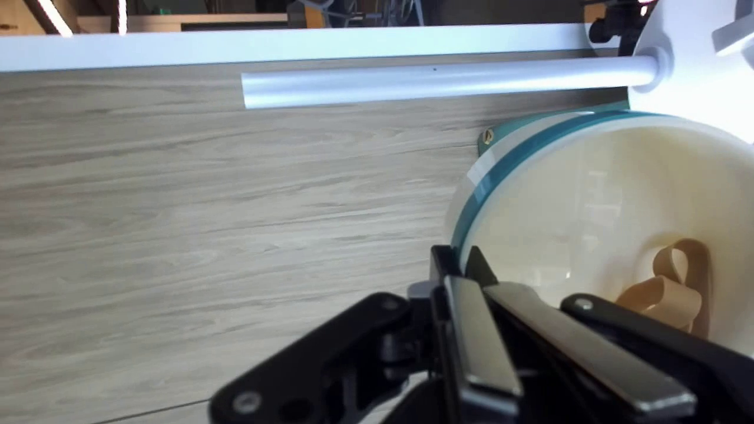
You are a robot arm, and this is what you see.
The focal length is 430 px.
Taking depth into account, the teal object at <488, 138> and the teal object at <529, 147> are 137 cm apart.
